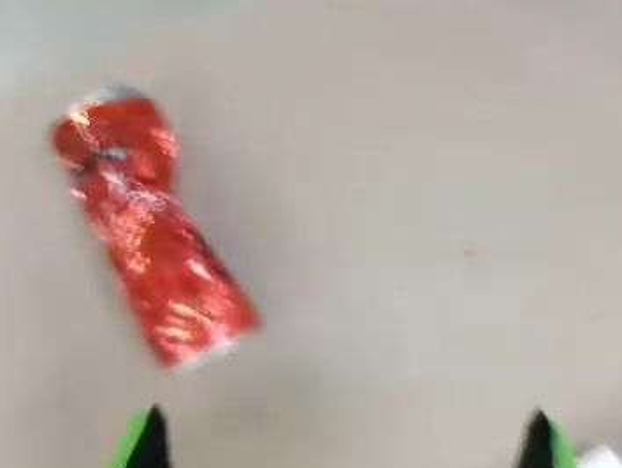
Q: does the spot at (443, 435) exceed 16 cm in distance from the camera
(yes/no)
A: Yes.
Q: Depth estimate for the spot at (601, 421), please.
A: About 32.9 cm from the camera.
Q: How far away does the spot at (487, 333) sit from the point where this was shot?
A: Around 32.8 cm.
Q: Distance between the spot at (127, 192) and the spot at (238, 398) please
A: Estimated: 11.7 cm.
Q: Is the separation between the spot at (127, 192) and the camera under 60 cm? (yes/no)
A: Yes.
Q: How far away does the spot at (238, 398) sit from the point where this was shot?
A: 31.2 cm or so.
